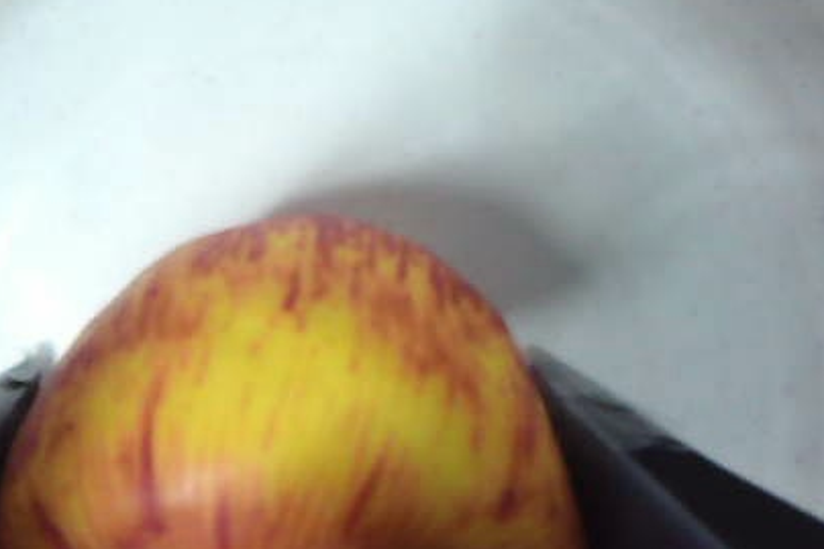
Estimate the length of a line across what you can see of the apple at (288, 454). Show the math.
True size ≈ 5.4 cm
Edge pixels: (11, 454), (559, 454)
Size in pixels = 559 - 11 = 548 px
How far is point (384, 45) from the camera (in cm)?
14.0
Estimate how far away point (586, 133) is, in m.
0.14
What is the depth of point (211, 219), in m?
0.15
